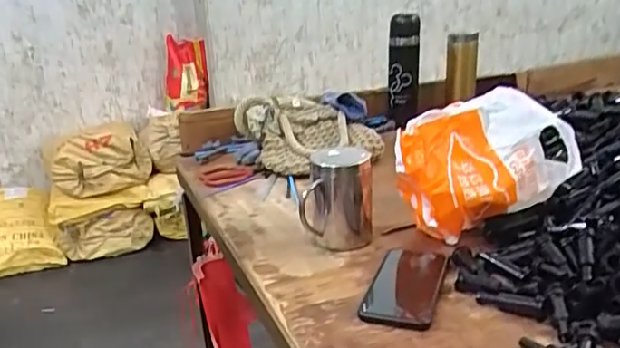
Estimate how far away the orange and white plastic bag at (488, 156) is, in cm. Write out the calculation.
Edge pixels: (401, 196), (563, 120)
Actual size ≈ 22.2 cm
Size in the image = √((563 − 401)² + (196 − 120)²) = 179 px
Focal length ≈ 580 px
Distance = focal length × actual size ÷ size in the image = 580 × 22.2 ÷ 179 = 71.9 cm
